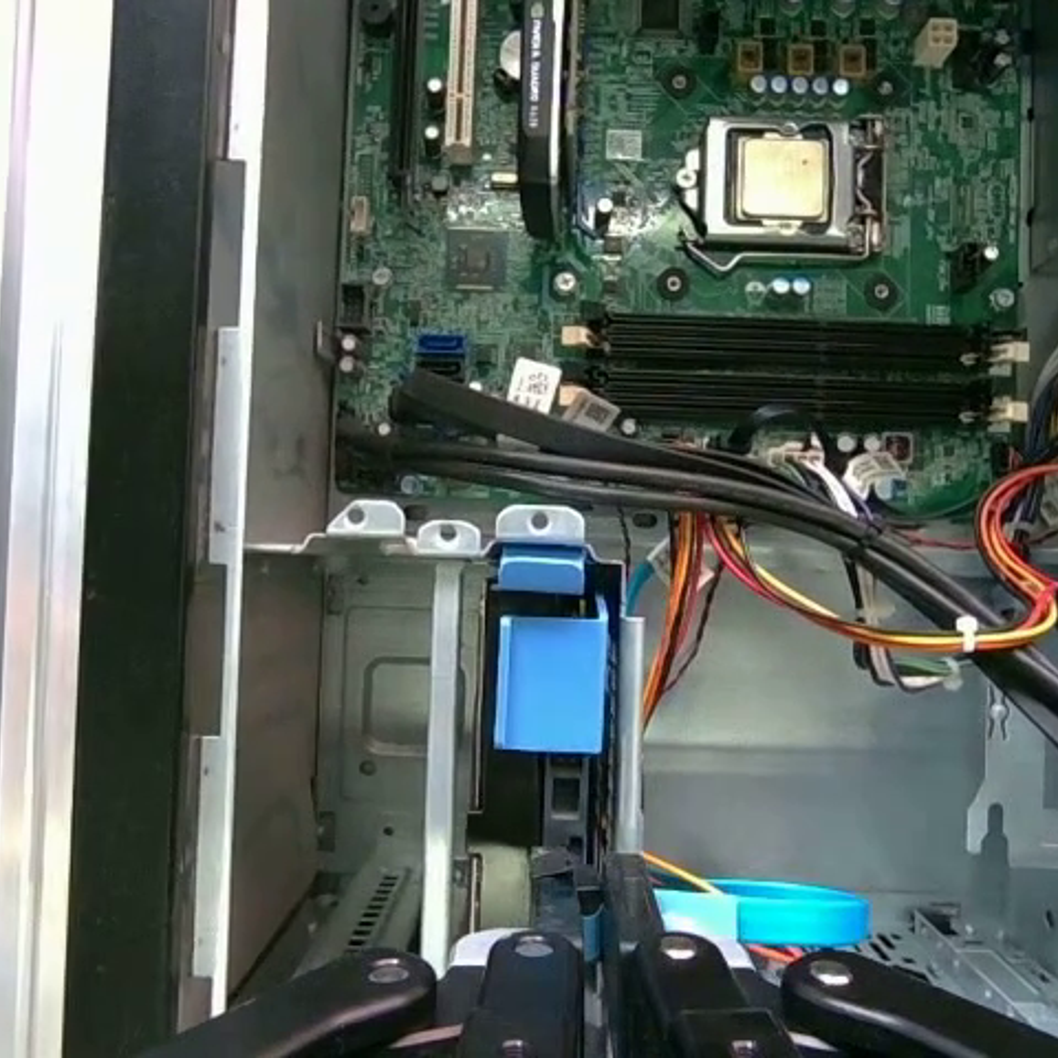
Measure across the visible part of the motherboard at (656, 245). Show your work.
Real span ≈ 24.4 cm
Edge pixels: (345, 233), (1019, 259)
Span in the image = √((1019 - 345)² + (259 - 233)²) = 675 px
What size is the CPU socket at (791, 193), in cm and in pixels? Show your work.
Real span ≈ 7.2 cm
Edge pixels: (682, 197), (883, 190)
Span in the image = √((883 - 682)² + (197 - 190)²) = 201 px
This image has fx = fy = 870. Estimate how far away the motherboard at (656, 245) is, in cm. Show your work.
Depth = focal length × real span / span in the image = 870 × 24.4 / 675 = 31.4 cm
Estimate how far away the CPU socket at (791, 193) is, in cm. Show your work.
Depth = focal length × real span / span in the image = 870 × 7.2 / 201 = 31.2 cm
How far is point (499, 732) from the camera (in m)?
0.17
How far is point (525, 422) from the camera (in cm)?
24.3
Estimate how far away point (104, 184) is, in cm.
15.7
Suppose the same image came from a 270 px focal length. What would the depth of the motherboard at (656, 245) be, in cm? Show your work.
Depth = focal length × real span / span in the image = 270 × 24.4 / 675 = 9.8 cm
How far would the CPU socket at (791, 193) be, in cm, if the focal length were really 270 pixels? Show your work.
Depth = focal length × real span / span in the image = 270 × 7.2 / 201 = 9.7 cm
